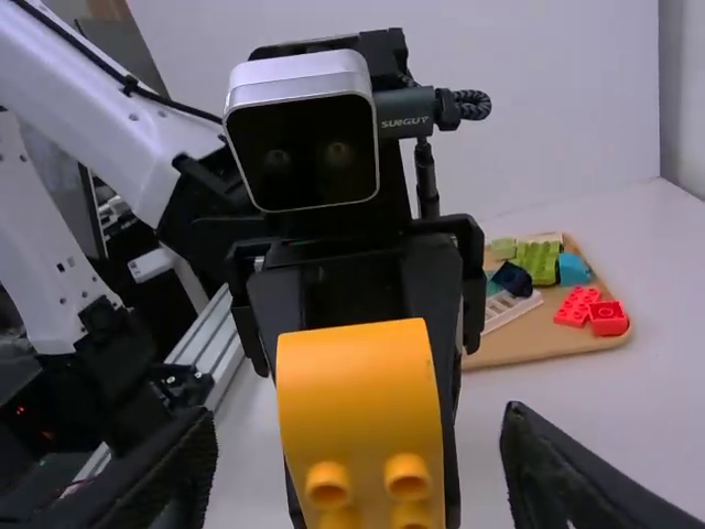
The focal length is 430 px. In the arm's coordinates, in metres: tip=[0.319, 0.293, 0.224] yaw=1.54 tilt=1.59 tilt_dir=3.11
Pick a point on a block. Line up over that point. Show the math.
Block: at (357, 387)
Going straight down, the gripper lands at: (357, 428)
Gap right in the picture: about 0.005 m
Gap up in the picture: about -0.004 m
Picture right, in the arm's axes = (cos(yaw), sin(yaw)) = (cos(1.54), sin(1.54)) = (0.031, 1.000)
Picture up, in the arm's axes = (-sin(yaw), cos(yaw)) = (-1.000, 0.031)
Move = gap right * picture right + gap up * picture up = 0.005 * (0.031, 1.000) + (-0.004) * (-1.000, 0.031) = (0.004, 0.005) m
Target = tip + move = (0.319, 0.293) + (0.004, 0.005) = (0.323, 0.298) m
Distance to move = sqrt(0.004^2 + 0.005^2) = 0.006 m
Lined up before moving (within 0.02 m)? 0.006 < 0.02, so yes
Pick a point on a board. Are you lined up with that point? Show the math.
Board: at (529, 345)
Going straight down, the gripper lands at: (357, 428)
Gap right in the picture: about 0.123 m
Gap up in the picture: about 0.325 m
Picture right, in the arm's axes = (cos(yaw), sin(yaw)) = (cos(1.54), sin(1.54)) = (0.031, 1.000)
Picture up, in the arm's axes = (-sin(yaw), cos(yaw)) = (-1.000, 0.031)
Move = gap right * picture right + gap up * picture up = 0.123 * (0.031, 1.000) + 0.325 * (-1.000, 0.031) = (-0.321, 0.133) m
Target = tip + move = (0.319, 0.293) + (-0.321, 0.133) = (-0.002, 0.426) m
Distance to move = sqrt((-0.321)^2 + 0.133^2) = 0.347 m
Lined up (within 0.02 m)? 0.347 >= 0.02, so no
